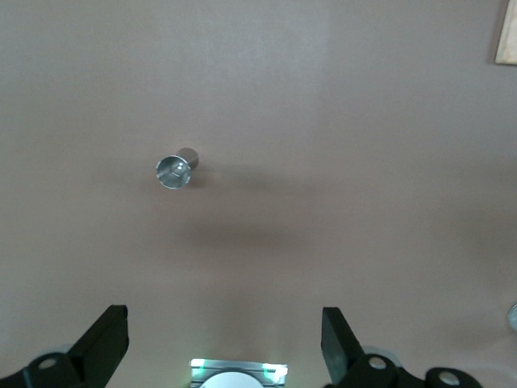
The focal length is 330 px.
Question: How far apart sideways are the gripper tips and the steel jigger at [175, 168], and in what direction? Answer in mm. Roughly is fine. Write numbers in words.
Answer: Ninety-five millimetres left.

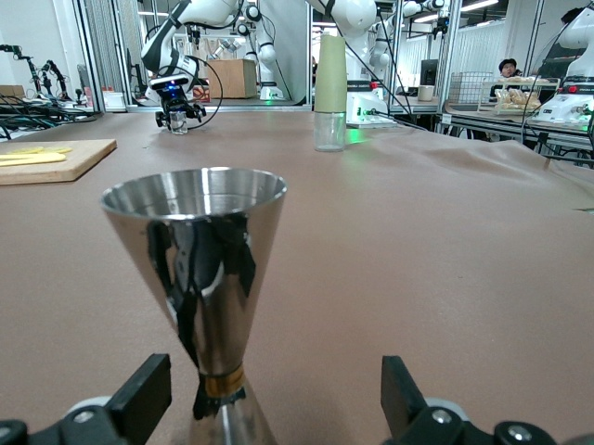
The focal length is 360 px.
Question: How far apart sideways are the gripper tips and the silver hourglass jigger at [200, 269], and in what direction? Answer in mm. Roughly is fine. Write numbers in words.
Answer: Fourteen millimetres left.

